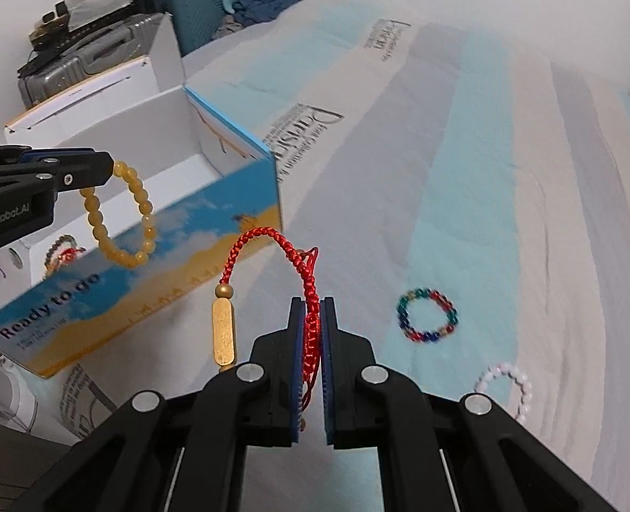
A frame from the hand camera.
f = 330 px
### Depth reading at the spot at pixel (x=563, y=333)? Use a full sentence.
Measured from the camera, the spot at pixel (x=563, y=333) is 30.8 cm away.

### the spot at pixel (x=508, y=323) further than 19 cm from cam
Yes.

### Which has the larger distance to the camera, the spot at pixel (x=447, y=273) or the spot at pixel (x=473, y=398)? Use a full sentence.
Of the spot at pixel (x=447, y=273) and the spot at pixel (x=473, y=398), the camera is farther from the spot at pixel (x=447, y=273).

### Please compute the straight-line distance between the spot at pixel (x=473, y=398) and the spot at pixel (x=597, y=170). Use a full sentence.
The straight-line distance between the spot at pixel (x=473, y=398) and the spot at pixel (x=597, y=170) is 74.6 cm.

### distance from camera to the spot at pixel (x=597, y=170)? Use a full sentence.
The camera is separated from the spot at pixel (x=597, y=170) by 50.4 cm.

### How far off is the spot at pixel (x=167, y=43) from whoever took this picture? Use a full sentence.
The spot at pixel (x=167, y=43) sits 39.8 cm from the camera.

